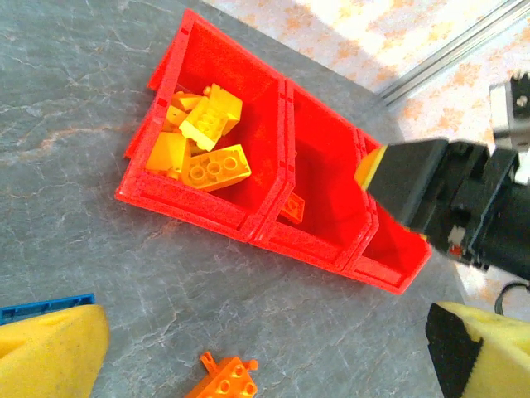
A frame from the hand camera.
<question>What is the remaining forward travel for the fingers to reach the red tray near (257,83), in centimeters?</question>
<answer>29.9</answer>
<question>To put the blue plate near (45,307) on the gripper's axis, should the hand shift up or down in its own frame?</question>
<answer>down</answer>
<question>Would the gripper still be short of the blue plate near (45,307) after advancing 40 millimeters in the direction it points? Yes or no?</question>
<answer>yes</answer>
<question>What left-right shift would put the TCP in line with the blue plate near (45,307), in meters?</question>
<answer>left: 0.130</answer>
